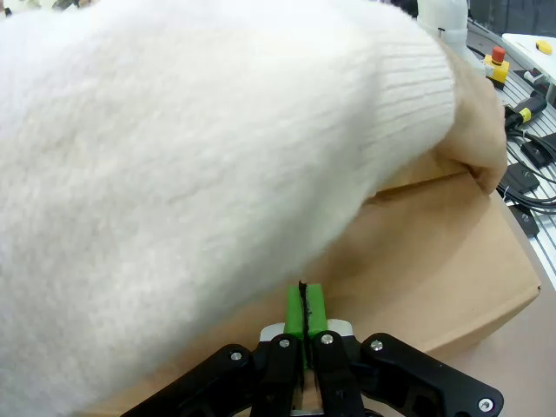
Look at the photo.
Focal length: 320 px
Q: What's the z-distance of pixel x=218, y=360 from the camera?
A: 9.0 centimetres
Q: How far from pixel x=486, y=25 is pixel x=528, y=185?
A: 322.3 centimetres
Q: Tell me the distance from the viewpoint to pixel x=493, y=84.
A: 62.1 centimetres
Q: distance camera pixel x=493, y=21
A: 221.8 centimetres
Q: If I'm looking through this camera, how far away is pixel x=536, y=269?
A: 23.2 centimetres
